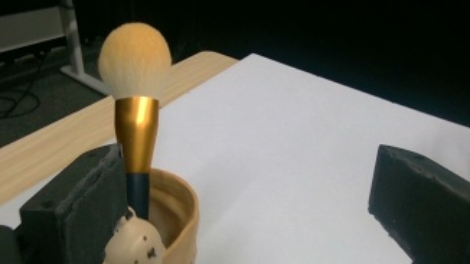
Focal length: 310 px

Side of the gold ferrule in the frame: left.
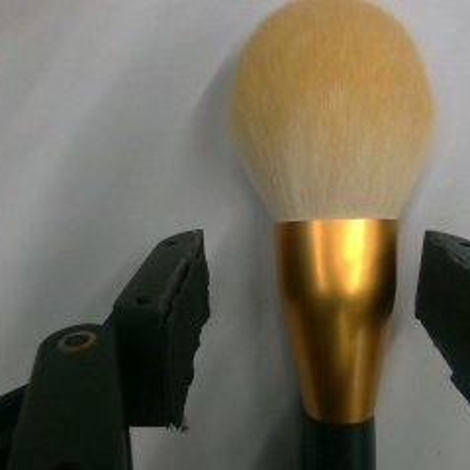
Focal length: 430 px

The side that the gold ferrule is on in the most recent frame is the right.
